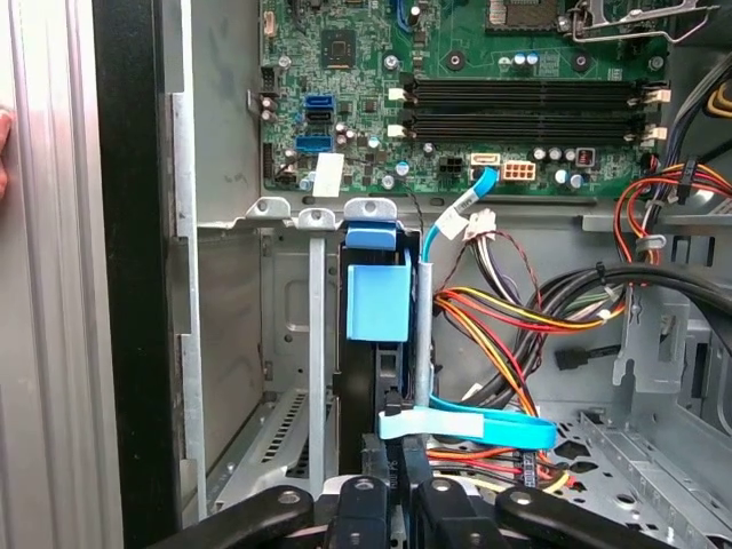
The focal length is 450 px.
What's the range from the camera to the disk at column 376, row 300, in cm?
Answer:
15.3 cm.
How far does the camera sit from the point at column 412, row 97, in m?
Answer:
0.267 m.
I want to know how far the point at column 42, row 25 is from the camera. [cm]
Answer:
29.8 cm.
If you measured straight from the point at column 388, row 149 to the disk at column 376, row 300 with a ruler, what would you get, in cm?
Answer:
15.4 cm.
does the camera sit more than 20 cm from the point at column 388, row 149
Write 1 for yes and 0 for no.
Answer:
1
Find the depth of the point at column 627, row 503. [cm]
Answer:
21.4 cm.
